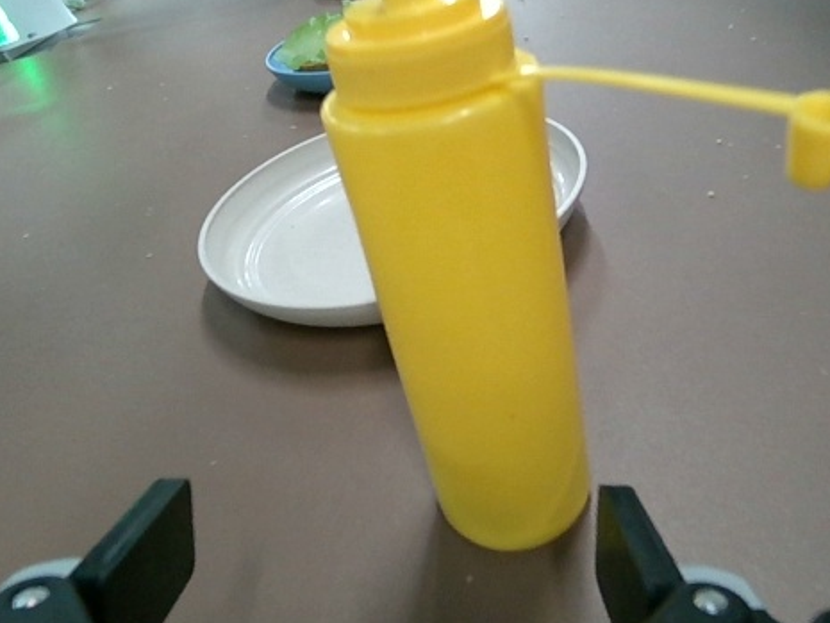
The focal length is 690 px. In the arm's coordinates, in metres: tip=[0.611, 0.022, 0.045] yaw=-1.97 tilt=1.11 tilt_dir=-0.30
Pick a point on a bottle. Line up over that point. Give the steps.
Bottle: pixel (461, 281)
Spot straight below the gripper: (442, 601)
Gap right in the image ≈ 0.025 m
Gap up in the image ≈ 0.012 m
Image right, in the arm's axes = (cos(yaw), sin(yaw)) = (cos(-1.97), sin(-1.97)) = (-0.389, -0.921)
Image up, in the arm's axes = (-sin(yaw), cos(yaw)) = (0.921, -0.389)
Move = gap right × image right + gap up × image up = 0.025 × (-0.389, -0.921) + 0.012 × (0.921, -0.389) = (0.001, -0.028) m
Target = tip + move = (0.611, 0.022) + (0.001, -0.028) = (0.612, -0.006) m
Distance to move = √(0.001² + (-0.028)²) = 0.028 m
Lined up before the move (within 0.02 m)? 0.028 ≥ 0.02, so no
